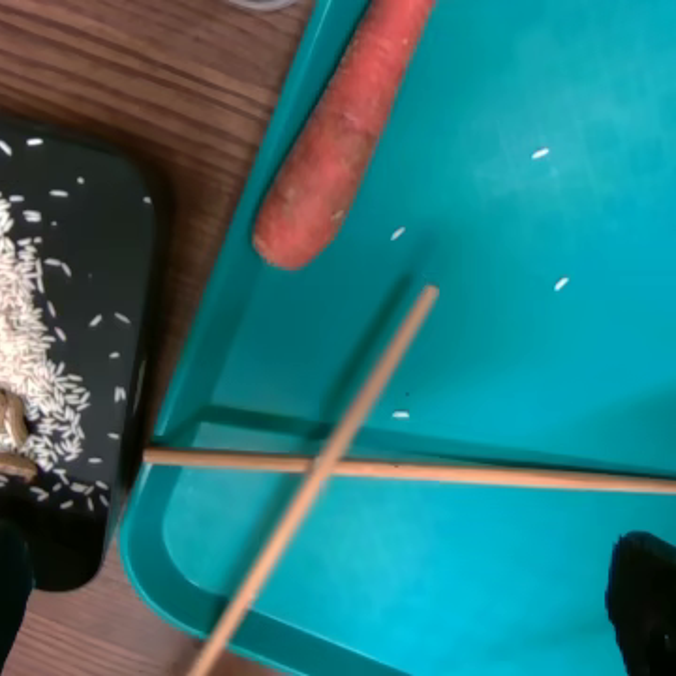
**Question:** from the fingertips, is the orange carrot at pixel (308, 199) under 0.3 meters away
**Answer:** yes

